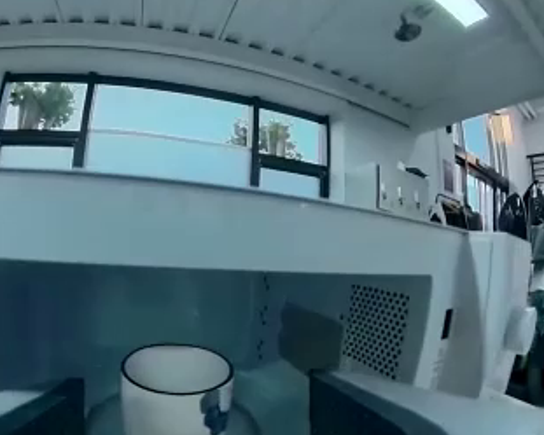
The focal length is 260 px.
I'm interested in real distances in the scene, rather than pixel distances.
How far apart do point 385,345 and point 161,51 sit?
2672mm

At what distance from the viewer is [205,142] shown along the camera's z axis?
252.5cm

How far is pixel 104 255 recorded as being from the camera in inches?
2.83

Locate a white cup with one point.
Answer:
(179, 416)

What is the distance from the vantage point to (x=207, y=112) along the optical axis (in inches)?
100.86

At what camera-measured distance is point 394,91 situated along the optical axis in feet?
10.194

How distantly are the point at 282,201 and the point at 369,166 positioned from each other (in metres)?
2.719

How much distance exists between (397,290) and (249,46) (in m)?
2.813

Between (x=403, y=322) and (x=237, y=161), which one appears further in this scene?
(x=237, y=161)

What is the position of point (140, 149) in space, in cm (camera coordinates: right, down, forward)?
(-117.4, -67.1, 222.6)

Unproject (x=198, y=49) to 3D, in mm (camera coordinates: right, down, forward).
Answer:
(-578, -1557, 2194)

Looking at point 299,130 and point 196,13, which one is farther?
point 299,130

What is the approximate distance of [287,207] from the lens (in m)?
0.105

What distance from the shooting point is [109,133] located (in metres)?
2.101

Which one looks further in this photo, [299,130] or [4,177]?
[299,130]

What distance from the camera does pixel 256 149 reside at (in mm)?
2749

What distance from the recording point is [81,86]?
1.997 meters

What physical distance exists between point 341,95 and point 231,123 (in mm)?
1253
